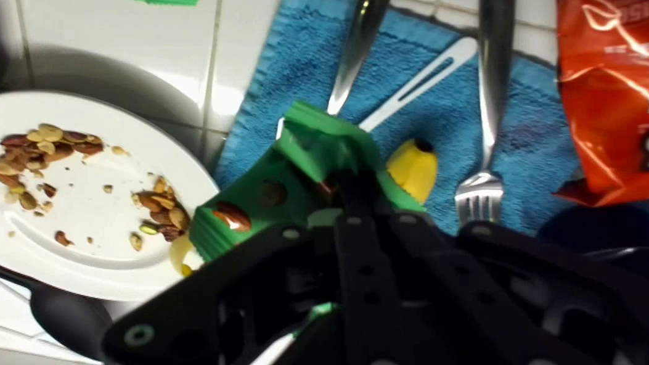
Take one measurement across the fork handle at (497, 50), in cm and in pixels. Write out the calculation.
Real size ≈ 1.6 cm
Opposite edges: (478, 49), (511, 51)
Size in pixels = √((511 − 478)² + (51 − 49)²) = 33 px
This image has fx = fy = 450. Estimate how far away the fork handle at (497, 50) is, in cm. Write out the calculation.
Depth = focal length × real size / size in pixels = 450 × 1.6 / 33 = 21.8 cm
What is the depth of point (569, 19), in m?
0.206
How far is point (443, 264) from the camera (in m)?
0.099
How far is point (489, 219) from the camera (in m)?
0.305
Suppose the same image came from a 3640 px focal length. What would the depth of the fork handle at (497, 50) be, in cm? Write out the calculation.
Depth = focal length × real size / size in pixels = 3640 × 1.6 / 33 = 176.5 cm
